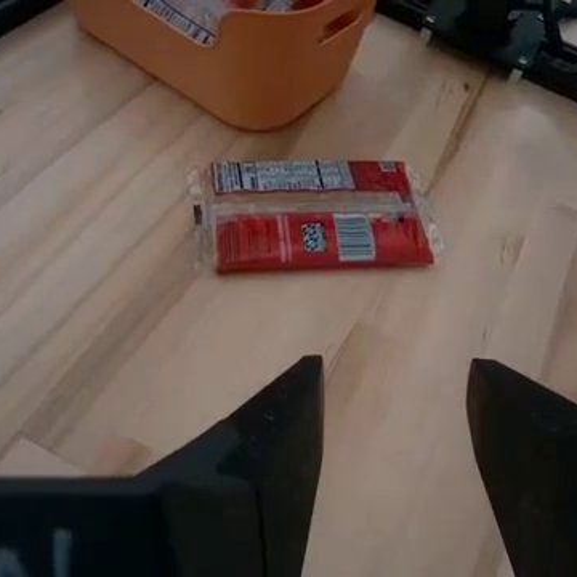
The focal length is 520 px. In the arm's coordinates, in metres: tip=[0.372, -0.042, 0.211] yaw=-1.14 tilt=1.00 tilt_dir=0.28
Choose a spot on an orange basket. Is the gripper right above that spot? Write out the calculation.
Orange basket: at (257, 77)
Going straight down, the gripper lands at: (280, 560)
Gap right in the image ≈ -0.054 m
Gap up in the image ≈ 0.308 m
Image right, in the arm's axes = (cos(yaw), sin(yaw)) = (cos(-1.14), sin(-1.14)) = (0.418, -0.909)
Image up, in the arm's axes = (-sin(yaw), cos(yaw)) = (0.909, 0.418)
Move = gap right · image right + gap up · image up = -0.054 · (0.418, -0.909) + 0.308 · (0.909, 0.418) = (0.257, 0.178) m
Goal = tip + move = (0.372, -0.042) + (0.257, 0.178) = (0.629, 0.136) m
Distance to move = √(0.257² + 0.178²) = 0.313 m
Lined up (within 0.02 m)? 0.313 ≥ 0.02, so no
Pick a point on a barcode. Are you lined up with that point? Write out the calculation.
Barcode: at (356, 242)
Going straight down, the gripper lands at: (280, 560)
Gap right in the image ≈ 0.035 m
Gap up in the image ≈ 0.210 m
Image right, in the arm's axes = (cos(yaw), sin(yaw)) = (cos(-1.14), sin(-1.14)) = (0.418, -0.909)
Image up, in the arm's axes = (-sin(yaw), cos(yaw)) = (0.909, 0.418)
Move = gap right · image right + gap up · image up = 0.035 · (0.418, -0.909) + 0.210 · (0.909, 0.418) = (0.206, 0.056) m
Goal = tip + move = (0.372, -0.042) + (0.206, 0.056) = (0.578, 0.014) m
Distance to move = √(0.206² + 0.056²) = 0.213 m
Lined up (within 0.02 m)? 0.213 ≥ 0.02, so no
